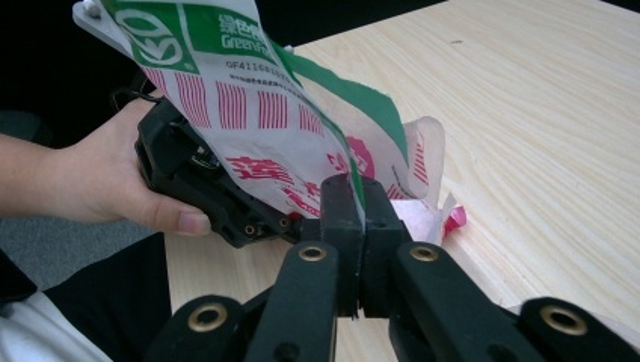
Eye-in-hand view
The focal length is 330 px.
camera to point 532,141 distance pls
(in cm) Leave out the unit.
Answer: 28.4
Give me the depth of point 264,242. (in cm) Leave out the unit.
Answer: 25.0
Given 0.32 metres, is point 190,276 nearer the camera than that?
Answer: Yes.
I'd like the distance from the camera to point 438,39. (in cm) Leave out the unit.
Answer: 41.6
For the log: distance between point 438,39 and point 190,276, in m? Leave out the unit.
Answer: 0.394
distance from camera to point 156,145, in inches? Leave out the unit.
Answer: 6.7
